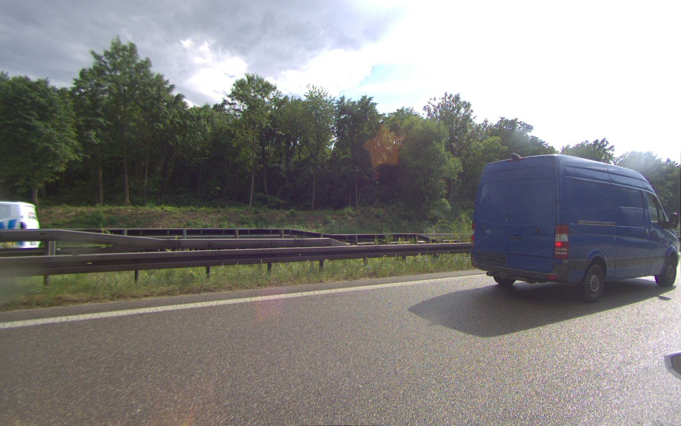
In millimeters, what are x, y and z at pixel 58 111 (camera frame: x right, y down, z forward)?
(-24981, -8761, 30682)

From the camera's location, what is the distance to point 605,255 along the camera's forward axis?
21.3 ft

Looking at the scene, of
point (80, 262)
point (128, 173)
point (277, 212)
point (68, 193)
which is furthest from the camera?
point (128, 173)

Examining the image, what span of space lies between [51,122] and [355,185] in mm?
32503

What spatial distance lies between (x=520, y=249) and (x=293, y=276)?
181 inches

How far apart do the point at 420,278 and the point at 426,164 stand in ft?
120

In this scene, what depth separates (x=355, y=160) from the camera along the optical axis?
4793 cm

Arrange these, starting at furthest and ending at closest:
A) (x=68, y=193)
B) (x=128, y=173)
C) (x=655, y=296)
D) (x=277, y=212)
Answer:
(x=128, y=173)
(x=68, y=193)
(x=277, y=212)
(x=655, y=296)

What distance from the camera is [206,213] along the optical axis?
35.4 meters

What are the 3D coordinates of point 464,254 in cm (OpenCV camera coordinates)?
(233, 71, 670)

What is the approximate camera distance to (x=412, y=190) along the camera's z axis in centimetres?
4986

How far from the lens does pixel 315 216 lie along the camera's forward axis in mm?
39787

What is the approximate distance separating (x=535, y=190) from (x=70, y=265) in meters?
7.89

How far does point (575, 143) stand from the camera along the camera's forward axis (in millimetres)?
70701

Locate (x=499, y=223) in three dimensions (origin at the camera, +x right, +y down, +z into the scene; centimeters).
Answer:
(272, 14, 607)

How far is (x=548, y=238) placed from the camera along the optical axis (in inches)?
225

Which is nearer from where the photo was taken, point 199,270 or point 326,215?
point 199,270

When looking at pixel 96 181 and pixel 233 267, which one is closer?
pixel 233 267

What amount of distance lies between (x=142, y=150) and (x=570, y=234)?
44410 mm

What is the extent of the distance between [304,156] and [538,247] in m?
53.1

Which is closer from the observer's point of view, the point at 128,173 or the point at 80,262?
the point at 80,262

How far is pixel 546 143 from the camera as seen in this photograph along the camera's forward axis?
5774 centimetres

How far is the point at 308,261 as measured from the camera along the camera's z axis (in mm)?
8798
